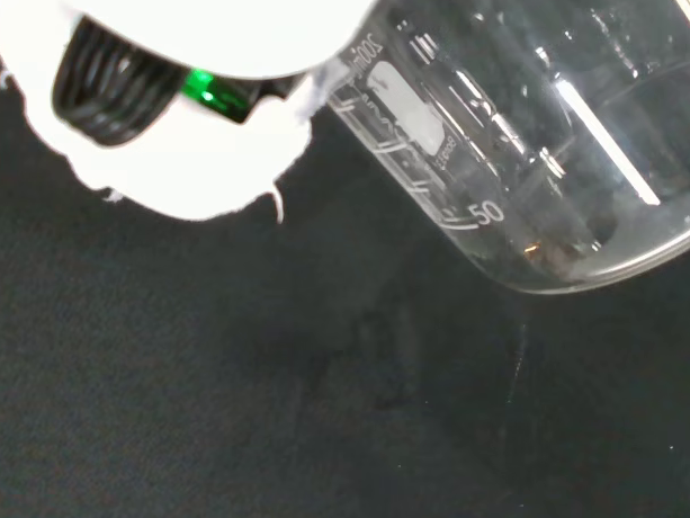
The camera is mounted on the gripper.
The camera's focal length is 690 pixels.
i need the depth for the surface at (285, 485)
30.0 centimetres
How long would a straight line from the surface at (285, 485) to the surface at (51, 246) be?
14.0 centimetres
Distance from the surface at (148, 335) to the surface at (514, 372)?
16.4 centimetres
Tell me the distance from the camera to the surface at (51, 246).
25.6 centimetres
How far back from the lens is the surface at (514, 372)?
31.7 centimetres
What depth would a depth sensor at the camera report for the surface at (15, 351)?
26.1 centimetres
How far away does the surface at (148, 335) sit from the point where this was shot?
27.2 centimetres
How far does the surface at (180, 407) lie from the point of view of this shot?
28.1 centimetres
